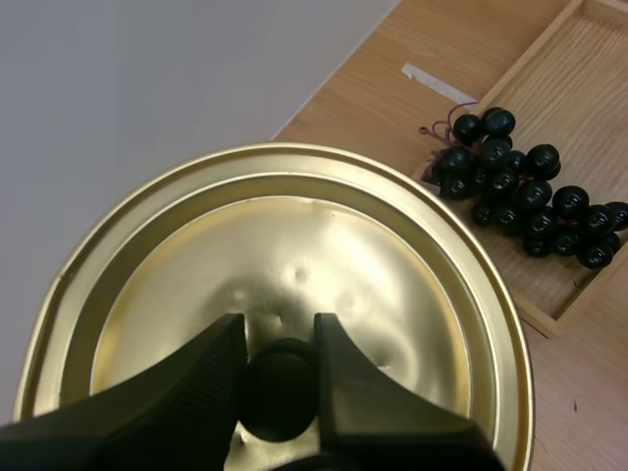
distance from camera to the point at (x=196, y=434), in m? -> 0.085
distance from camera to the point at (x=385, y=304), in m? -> 0.140
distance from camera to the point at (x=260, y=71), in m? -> 0.333
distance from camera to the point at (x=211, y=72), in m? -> 0.297
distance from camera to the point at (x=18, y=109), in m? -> 0.217
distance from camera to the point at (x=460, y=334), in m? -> 0.137
